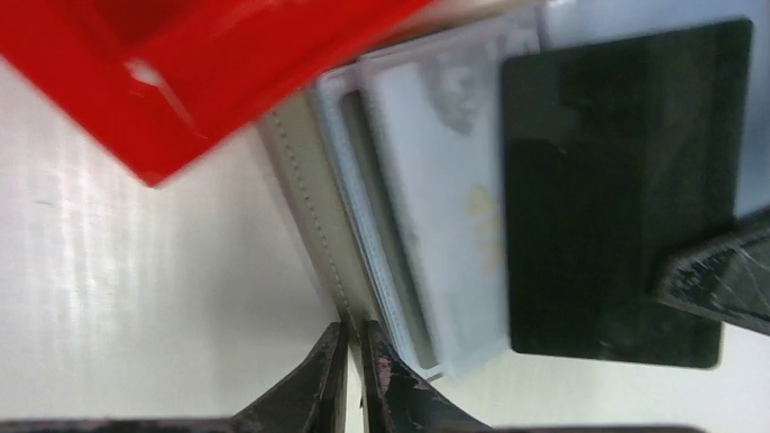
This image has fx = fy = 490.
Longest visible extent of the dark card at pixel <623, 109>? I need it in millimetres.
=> 82 mm
